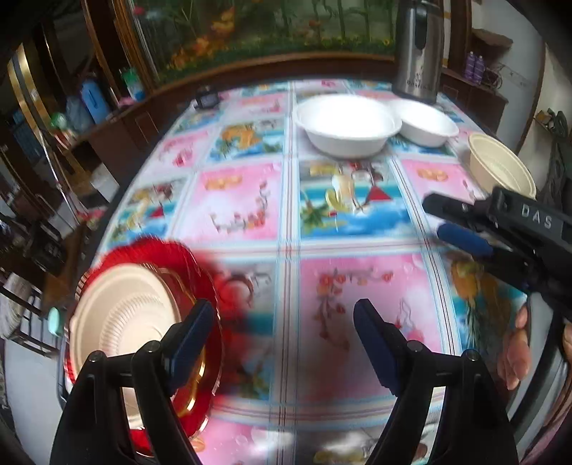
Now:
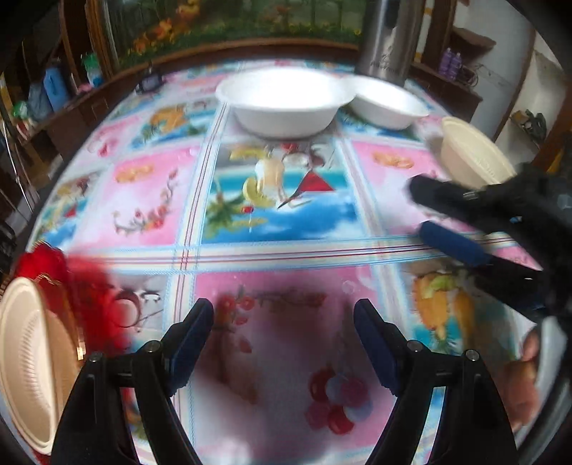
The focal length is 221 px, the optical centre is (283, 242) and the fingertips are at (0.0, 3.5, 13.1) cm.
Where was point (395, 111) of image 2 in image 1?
[433, 133]
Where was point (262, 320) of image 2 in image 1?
[352, 291]
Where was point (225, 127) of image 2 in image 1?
[298, 147]
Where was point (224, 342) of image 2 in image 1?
[325, 308]
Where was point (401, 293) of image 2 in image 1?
[443, 273]
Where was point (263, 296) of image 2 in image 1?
[351, 274]
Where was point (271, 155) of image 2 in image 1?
[342, 172]
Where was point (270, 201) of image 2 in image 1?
[348, 208]
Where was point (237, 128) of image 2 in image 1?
[310, 148]
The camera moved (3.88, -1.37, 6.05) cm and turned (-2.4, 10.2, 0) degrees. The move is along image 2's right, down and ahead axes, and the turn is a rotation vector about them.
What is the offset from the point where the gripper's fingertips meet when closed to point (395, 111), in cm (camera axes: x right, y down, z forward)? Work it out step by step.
Match in image 1: (433, 133)
Lens distortion: too large to triangulate
Depth ≈ 19.8 cm
Right of the camera ≈ 13.0 cm
Down from the camera ≈ -15.1 cm
Offset = (right, down, depth) - fingertips = (13.0, -15.1, 19.8) - (0.0, 3.5, 13.1) = (13.0, -18.6, 6.7) cm
If I closed now, would that point be between the fingertips? no
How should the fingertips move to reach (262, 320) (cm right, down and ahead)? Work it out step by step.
Match in image 1: (352, 291)
Lens distortion: too large to triangulate
Depth ≈ 12.8 cm
Right of the camera ≈ -1.3 cm
Down from the camera ≈ 4.8 cm
Offset = (right, down, depth) - fingertips = (-1.3, 4.8, 12.8) - (0.0, 3.5, 13.1) = (-1.3, 1.3, -0.3) cm
If I closed now, would that point be between the fingertips? maybe
